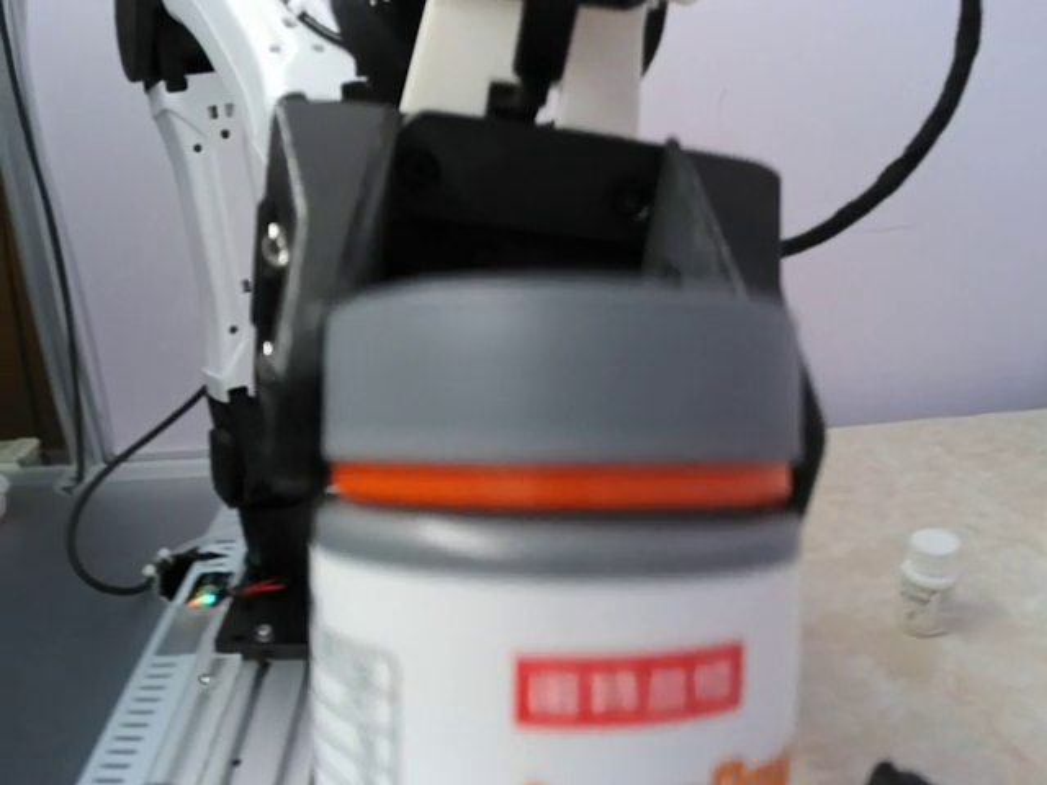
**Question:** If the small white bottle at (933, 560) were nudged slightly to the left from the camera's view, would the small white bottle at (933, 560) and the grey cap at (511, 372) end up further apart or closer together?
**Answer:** Closer together.

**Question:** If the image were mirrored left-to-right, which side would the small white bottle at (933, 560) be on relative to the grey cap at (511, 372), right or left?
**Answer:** Left.

